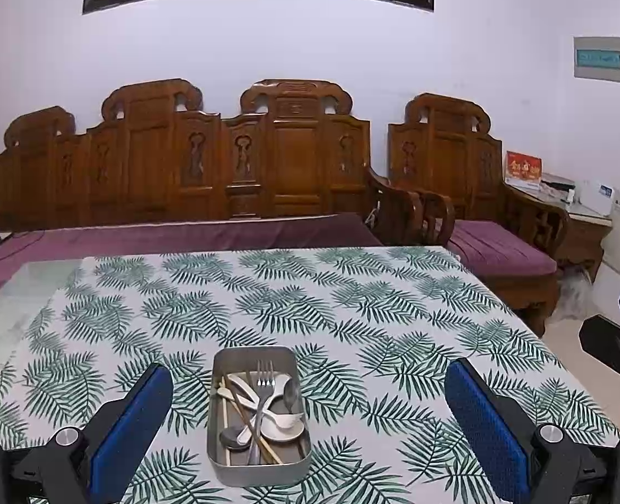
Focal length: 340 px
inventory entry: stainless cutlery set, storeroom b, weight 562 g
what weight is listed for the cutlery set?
the listed weight is 562 g.

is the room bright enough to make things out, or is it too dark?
it's bright enough, and the furniture and tabletop are easy to make out.

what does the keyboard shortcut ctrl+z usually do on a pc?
undoes the last action

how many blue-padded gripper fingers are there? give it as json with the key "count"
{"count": 2}

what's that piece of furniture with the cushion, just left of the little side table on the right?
it's a carved wooden armchair with a purple seat cushion.

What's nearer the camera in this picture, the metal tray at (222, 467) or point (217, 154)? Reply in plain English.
Of the metal tray at (222, 467) and point (217, 154), the lower depth value goes to the metal tray at (222, 467).

